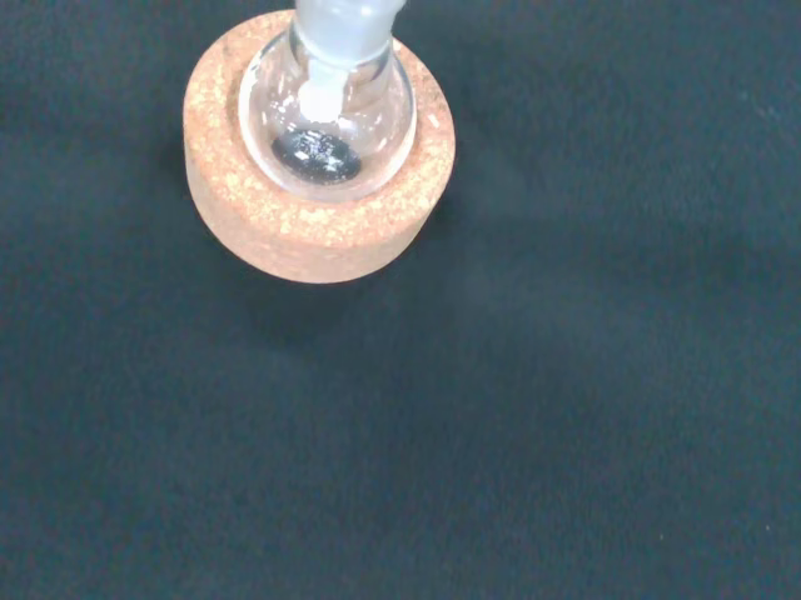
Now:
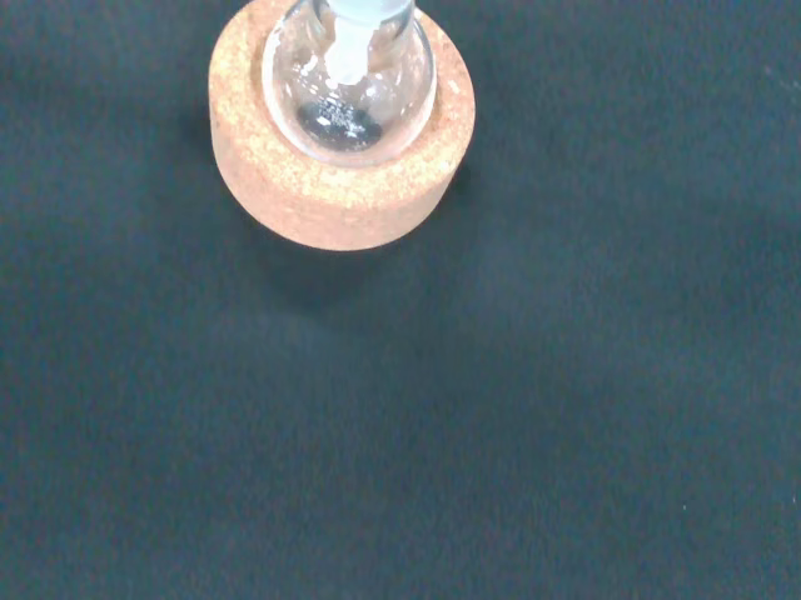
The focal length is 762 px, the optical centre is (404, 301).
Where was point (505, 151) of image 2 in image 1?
[484, 179]
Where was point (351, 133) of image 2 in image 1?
[330, 166]
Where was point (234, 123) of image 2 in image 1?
[210, 160]
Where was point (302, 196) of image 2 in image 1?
[280, 235]
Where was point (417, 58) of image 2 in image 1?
[397, 91]
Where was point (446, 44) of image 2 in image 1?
[425, 77]
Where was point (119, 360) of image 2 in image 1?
[92, 399]
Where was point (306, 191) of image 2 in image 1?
[284, 230]
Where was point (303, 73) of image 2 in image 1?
[281, 110]
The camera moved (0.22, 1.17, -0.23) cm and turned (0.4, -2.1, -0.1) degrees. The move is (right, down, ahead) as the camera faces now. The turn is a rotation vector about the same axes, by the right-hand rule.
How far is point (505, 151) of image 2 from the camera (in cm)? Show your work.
In image 1: (484, 179)
Lens distortion: small
Without the rotation = (484, 179) rotated by (-0.4, 2.1, 0.1) degrees = (512, 184)
Parallax in y = 184 - 151 = 33 px
Pixels from centre = 184 - 301 = -117 px
Depth = (focal length * move down - pixels from centre * move ahead) / parallax = (762 * 1.17 - (-117) * (-0.23)) / 33 = (891.54 - 26.91) / 33 = 864.63 / 33 = 26.2 cm
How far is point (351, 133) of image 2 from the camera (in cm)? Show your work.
In image 1: (330, 166)
Lens distortion: small
Without the rotation = (330, 166) rotated by (-0.4, 2.1, 0.1) degrees = (358, 172)
Parallax in y = 172 - 133 = 39 px
Pixels from centre = 172 - 301 = -129 px
Depth = (focal length * move down - pixels from centre * move ahead) / parallax = (762 * 1.17 - (-129) * (-0.23)) / 39 = (891.54 - 29.67) / 39 = 861.87 / 39 = 22.1 cm
